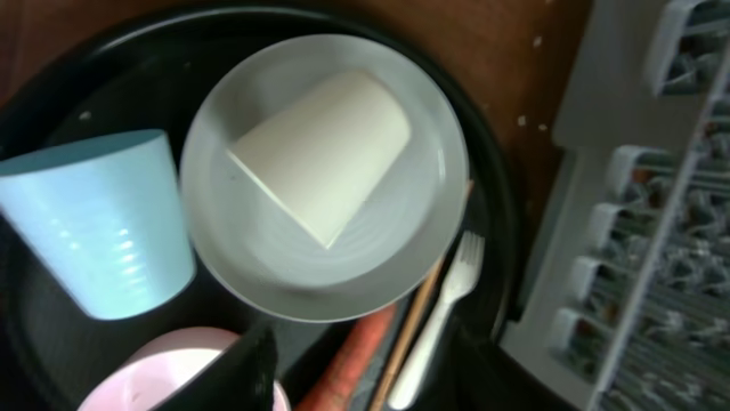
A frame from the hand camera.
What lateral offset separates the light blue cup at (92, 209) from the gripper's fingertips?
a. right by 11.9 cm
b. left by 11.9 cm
b

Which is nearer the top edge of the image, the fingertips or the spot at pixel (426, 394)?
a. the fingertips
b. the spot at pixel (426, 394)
a

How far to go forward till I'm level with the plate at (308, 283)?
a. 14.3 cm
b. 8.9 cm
a

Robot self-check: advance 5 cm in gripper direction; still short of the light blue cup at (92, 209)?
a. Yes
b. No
a

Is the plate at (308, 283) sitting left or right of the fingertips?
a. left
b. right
a

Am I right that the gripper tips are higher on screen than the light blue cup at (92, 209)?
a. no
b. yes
a

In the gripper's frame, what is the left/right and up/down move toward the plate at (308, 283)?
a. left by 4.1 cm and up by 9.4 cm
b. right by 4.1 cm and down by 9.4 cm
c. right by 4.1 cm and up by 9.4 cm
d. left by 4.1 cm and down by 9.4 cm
d

